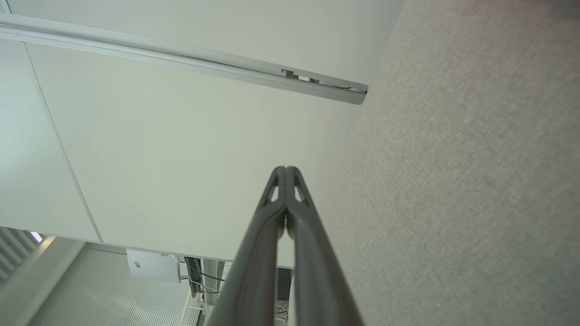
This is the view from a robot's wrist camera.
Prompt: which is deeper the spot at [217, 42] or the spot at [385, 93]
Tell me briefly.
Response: The spot at [217, 42] is deeper.

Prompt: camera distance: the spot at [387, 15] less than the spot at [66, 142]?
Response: Yes.

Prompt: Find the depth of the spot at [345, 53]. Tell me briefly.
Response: The camera is 599 mm from the spot at [345, 53].

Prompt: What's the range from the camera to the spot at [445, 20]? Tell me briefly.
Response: It's about 201 mm away.

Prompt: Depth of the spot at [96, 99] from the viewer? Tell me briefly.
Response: Maybe 678 mm.

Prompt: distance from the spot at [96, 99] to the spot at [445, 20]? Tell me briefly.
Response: About 890 mm apart.

